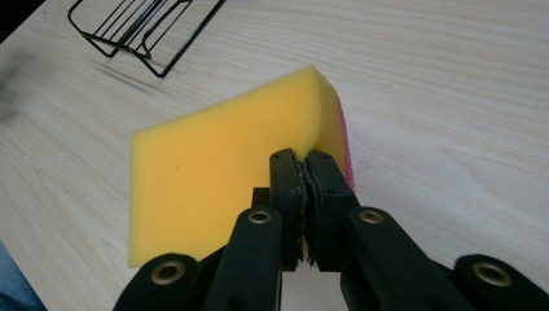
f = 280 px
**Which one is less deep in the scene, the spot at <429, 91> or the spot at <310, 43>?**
spot at <429, 91>

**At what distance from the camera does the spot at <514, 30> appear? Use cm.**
21.6

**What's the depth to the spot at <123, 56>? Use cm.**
35.1

